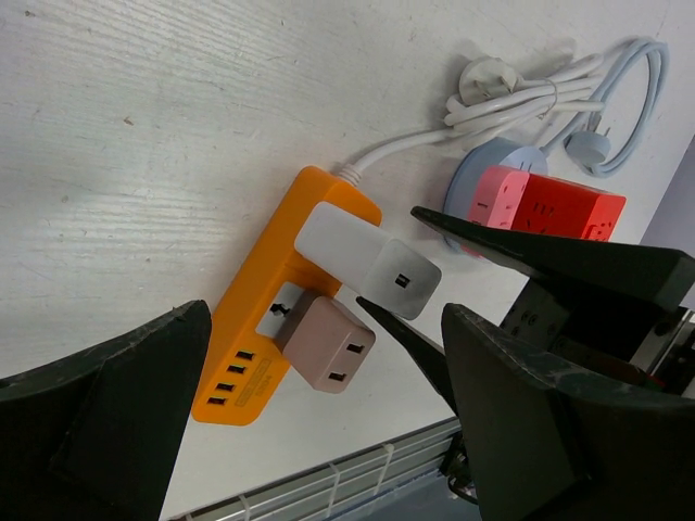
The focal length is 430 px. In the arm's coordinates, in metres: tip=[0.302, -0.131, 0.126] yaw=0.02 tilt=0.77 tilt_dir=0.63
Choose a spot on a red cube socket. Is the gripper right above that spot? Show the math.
Red cube socket: at (556, 206)
Going straight down, the gripper lands at: (203, 222)
Error right in the picture ≈ 0.243 m
Error up in the picture ≈ -0.025 m (measured in the arm's xy plane; from this camera angle, the point appears above the landing spot)
Picture right, in the arm's axes = (cos(yaw), sin(yaw)) = (cos(0.02), sin(0.02)) = (1.000, 0.020)
Picture up, in the arm's axes = (-sin(yaw), cos(yaw)) = (-0.020, 1.000)
Move = error right × picture right + error up × picture up = 0.243 × (1.000, 0.020) + (-0.025) × (-0.020, 1.000) = (0.243, -0.020) m
New position = tip + move = (0.302, -0.131) + (0.243, -0.020) = (0.545, -0.151) m
Distance to move = √(0.243² + (-0.020)²) = 0.244 m
Lined up (within 0.02 m)? 0.244 ≥ 0.02, so no
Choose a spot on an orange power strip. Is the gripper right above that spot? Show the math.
Orange power strip: at (244, 369)
Going straight down, the gripper lands at: (203, 222)
Error right in the picture ≈ 0.001 m
Error up in the picture ≈ -0.083 m
Picture right, in the arm's axes = (cos(yaw), sin(yaw)) = (cos(0.02), sin(0.02)) = (1.000, 0.020)
Picture up, in the arm's axes = (-sin(yaw), cos(yaw)) = (-0.020, 1.000)
Move = error right × picture right + error up × picture up = 0.001 × (1.000, 0.020) + (-0.083) × (-0.020, 1.000) = (0.003, -0.083) m
New position = tip + move = (0.302, -0.131) + (0.003, -0.083) = (0.305, -0.214) m
Distance to move = √(0.003² + (-0.083)²) = 0.083 m
Lined up (within 0.02 m)? 0.083 ≥ 0.02, so no
